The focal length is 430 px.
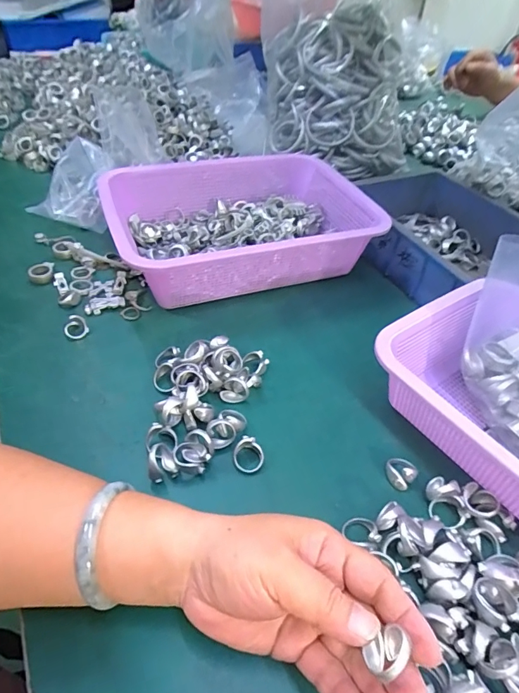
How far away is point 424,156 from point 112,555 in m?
0.856

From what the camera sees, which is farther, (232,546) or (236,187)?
(236,187)

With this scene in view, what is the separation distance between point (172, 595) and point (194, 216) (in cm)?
45.3

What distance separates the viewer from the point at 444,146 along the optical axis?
82.4cm

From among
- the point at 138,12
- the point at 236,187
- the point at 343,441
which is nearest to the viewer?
the point at 343,441

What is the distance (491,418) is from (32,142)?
2.522 ft

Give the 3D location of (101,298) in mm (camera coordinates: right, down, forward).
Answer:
(-174, -53, 470)

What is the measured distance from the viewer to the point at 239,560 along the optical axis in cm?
20.9

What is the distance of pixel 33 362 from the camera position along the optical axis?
0.399 metres

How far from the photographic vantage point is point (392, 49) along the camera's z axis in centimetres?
63.1

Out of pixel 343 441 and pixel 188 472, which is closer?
pixel 188 472

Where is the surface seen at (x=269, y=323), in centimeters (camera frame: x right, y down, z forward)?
(1.1, -2.5, 46.8)

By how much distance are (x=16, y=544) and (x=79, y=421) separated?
0.448 ft

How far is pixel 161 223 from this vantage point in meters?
0.542

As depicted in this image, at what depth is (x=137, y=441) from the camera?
349 millimetres

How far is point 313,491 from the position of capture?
0.335 meters

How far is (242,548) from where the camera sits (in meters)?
0.213

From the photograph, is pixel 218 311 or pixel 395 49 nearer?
pixel 218 311

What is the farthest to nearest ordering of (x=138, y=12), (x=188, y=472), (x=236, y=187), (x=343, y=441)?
(x=138, y=12) > (x=236, y=187) > (x=343, y=441) > (x=188, y=472)

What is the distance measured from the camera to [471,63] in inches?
34.27

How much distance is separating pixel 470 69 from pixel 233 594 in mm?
1063

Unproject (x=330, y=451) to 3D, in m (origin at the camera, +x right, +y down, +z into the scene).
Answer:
(0.059, 0.088, 0.358)

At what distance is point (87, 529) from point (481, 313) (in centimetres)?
33.4
